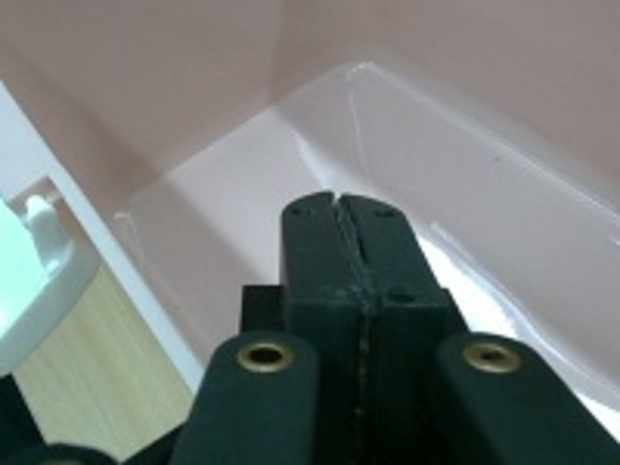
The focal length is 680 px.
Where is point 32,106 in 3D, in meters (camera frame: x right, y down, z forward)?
(-0.096, -0.043, 0.226)

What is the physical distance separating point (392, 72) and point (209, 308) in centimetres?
13.8

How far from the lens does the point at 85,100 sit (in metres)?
0.241

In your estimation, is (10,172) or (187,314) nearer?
(10,172)

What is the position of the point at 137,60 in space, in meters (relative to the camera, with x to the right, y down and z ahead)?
(-0.064, -0.064, 0.245)

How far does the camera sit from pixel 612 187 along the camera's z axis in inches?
9.39

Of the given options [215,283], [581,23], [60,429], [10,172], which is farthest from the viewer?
[215,283]

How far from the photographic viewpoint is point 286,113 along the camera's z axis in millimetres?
297

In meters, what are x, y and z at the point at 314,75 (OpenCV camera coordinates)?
(0.002, -0.071, 0.305)

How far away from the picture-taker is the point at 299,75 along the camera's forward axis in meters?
0.300

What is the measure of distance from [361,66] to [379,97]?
2.2cm

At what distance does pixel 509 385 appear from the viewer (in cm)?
6.5

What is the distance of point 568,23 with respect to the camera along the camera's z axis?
8.13 inches

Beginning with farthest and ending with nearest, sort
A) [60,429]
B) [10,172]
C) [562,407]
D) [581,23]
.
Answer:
1. [60,429]
2. [581,23]
3. [10,172]
4. [562,407]

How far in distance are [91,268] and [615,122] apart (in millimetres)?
172

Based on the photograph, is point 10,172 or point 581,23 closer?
point 10,172

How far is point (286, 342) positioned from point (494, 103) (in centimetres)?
21.3

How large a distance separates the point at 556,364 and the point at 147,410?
13.0cm

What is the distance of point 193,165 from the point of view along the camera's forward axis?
0.936 ft

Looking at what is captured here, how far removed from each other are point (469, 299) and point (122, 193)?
5.67 inches

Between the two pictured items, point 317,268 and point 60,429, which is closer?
point 317,268

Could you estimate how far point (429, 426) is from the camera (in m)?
0.078

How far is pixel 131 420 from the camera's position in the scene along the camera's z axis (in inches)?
8.71
